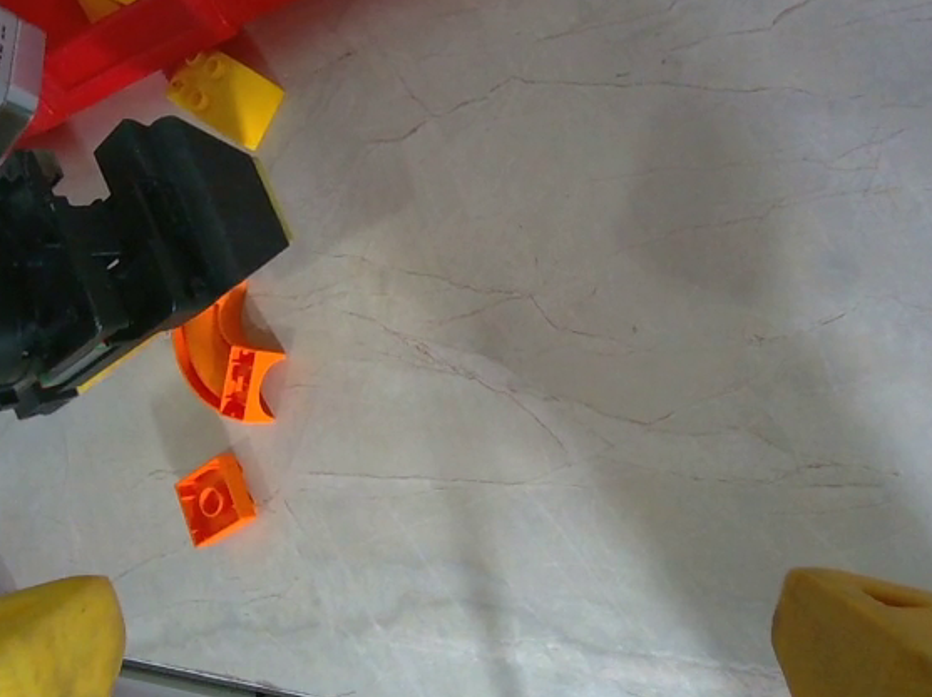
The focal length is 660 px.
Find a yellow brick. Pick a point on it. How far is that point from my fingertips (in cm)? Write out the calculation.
Where the fingertips would meet: pixel (446, 609), depth ≈ 9.3 cm
Yellow brick: pixel (236, 101), depth ≈ 30.1 cm
Ahead = object depth - fingertip depth = 30.1 - 9.3 = 20.8 cm
Right of the fingertips ≈ -9.3 cm
Down from the fingertips ≈ -15.5 cm
Straight-line distance = √(ahead² + right² + down²) = √(20.8² + (-9.3)² + (-15.5)²) = 27.6 cm
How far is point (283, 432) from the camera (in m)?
0.292
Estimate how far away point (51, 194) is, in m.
0.185
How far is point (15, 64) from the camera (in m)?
0.214
